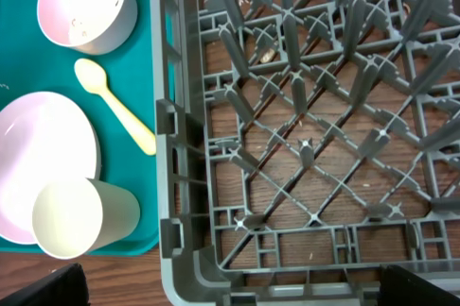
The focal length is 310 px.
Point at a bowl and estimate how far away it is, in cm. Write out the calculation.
Pixel: (86, 25)
Edges: (40, 27), (133, 27)
Size in pixels = 133 - 40 = 93 px
Real size ≈ 10.6 cm
Distance = focal length * real size / size in pixels = 310 * 10.6 / 93 = 35.3 cm
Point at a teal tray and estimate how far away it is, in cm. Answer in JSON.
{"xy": [25, 66], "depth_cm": 42.1}
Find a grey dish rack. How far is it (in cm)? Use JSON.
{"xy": [441, 32], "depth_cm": 28.0}
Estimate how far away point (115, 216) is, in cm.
29.2
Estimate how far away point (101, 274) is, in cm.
35.5
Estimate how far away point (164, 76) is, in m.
0.250
